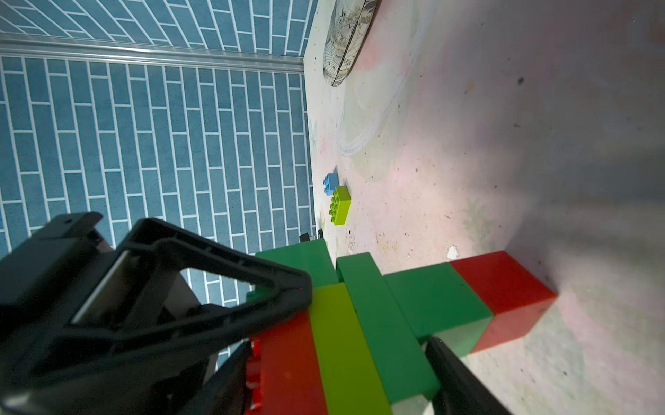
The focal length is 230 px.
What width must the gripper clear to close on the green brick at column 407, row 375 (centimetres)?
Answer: That'd be about 1.8cm.
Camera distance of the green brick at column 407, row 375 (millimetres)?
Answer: The camera is 76mm from the green brick at column 407, row 375.
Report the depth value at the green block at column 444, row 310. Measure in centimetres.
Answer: About 9.9cm from the camera.
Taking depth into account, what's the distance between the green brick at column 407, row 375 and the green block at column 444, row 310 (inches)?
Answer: approx 1.3in
